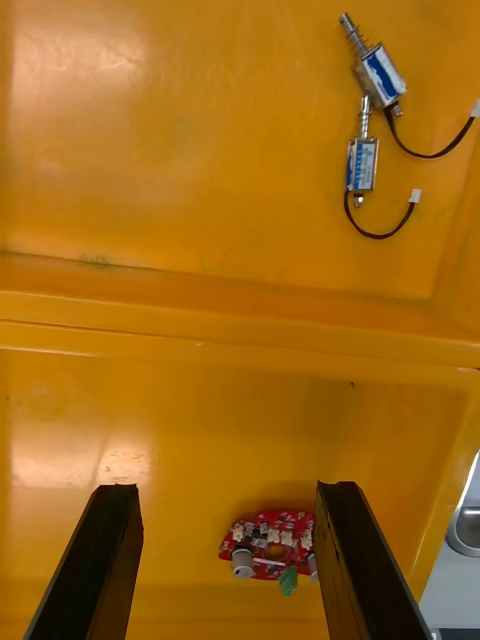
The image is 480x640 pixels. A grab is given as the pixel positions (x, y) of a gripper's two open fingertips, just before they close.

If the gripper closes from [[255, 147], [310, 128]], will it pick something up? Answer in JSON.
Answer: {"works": false, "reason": "misses"}

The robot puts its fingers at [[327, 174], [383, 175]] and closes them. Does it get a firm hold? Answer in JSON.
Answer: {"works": true}

